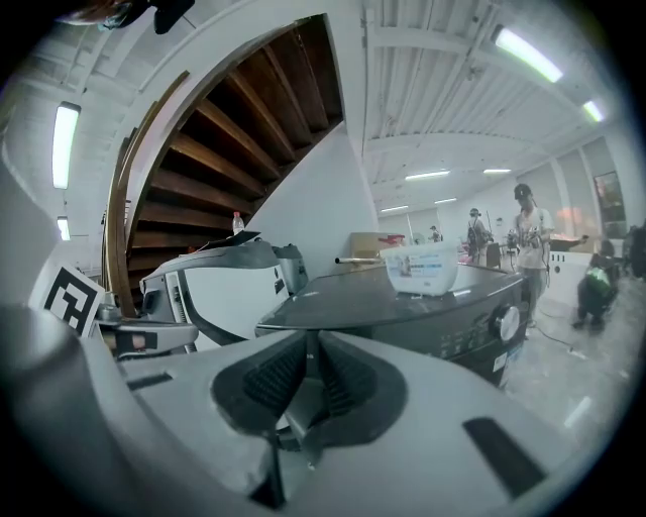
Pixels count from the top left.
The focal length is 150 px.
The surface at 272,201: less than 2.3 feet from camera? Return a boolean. False
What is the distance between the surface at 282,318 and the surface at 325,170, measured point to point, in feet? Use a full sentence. From the surface at 282,318 to the surface at 325,170 it is 5.8 feet.
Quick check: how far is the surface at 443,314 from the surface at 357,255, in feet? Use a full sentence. The distance separating the surface at 443,314 and the surface at 357,255 is roughly 4.3 feet.
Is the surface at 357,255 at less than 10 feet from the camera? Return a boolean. True
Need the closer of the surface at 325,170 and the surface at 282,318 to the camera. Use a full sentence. Between the surface at 325,170 and the surface at 282,318, the one more in the foreground is the surface at 282,318.
